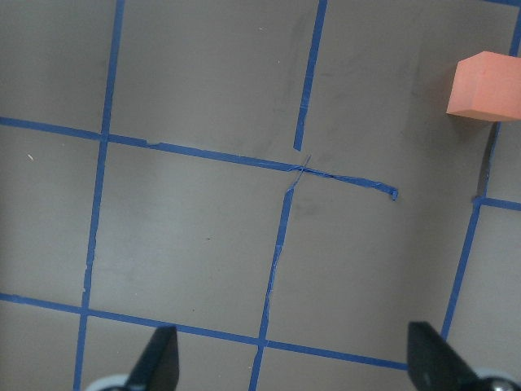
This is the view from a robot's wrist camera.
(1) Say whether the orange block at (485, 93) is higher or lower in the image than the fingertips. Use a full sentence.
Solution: The orange block at (485, 93) is higher in the image.
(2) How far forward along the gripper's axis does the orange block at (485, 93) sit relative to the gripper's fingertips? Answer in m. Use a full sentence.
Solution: The approach depth from the fingertips to the orange block at (485, 93) is about 0.260 metres.
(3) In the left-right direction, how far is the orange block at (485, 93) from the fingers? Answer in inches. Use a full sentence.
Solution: The side offset from the fingertips to the orange block at (485, 93) works out to 8.8 inches to the right.
